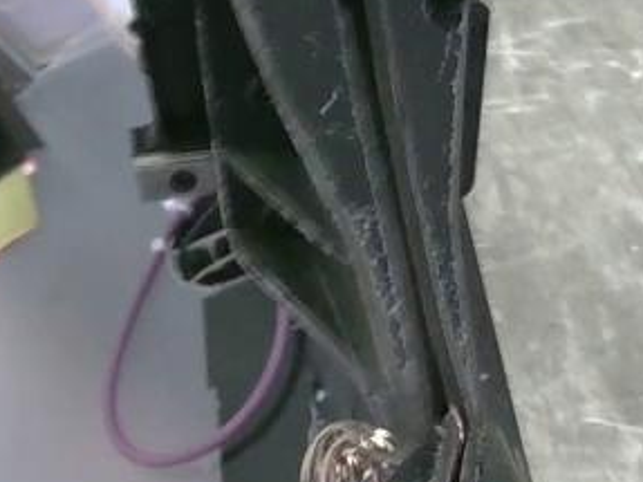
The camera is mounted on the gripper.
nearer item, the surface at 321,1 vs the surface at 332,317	the surface at 321,1
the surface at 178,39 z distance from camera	19.1 centimeters
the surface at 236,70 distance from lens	18.0 centimeters
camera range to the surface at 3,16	78.2 centimeters
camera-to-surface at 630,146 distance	47.4 centimeters
